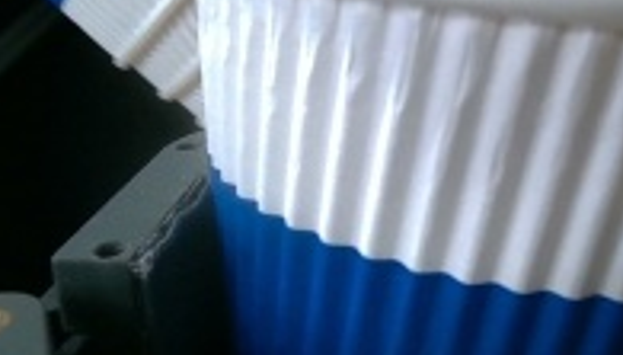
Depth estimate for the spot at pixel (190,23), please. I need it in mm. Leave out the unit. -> 197
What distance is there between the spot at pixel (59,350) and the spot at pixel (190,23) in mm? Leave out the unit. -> 138
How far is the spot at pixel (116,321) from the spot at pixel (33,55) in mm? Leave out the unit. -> 1308
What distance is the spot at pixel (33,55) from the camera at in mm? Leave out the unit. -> 1280
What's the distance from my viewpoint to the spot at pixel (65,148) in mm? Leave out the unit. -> 1266
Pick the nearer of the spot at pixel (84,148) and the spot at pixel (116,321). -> spot at pixel (116,321)
